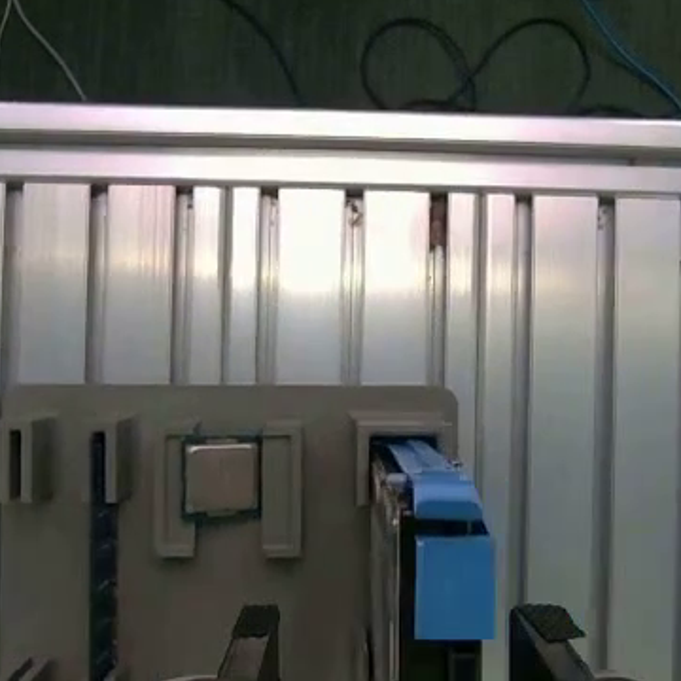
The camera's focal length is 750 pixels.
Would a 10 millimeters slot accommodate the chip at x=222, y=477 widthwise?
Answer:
no
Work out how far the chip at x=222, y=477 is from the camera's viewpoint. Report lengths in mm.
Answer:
332 millimeters
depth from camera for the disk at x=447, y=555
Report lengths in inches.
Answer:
8 inches
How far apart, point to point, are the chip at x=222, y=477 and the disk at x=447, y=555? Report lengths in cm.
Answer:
16 centimeters
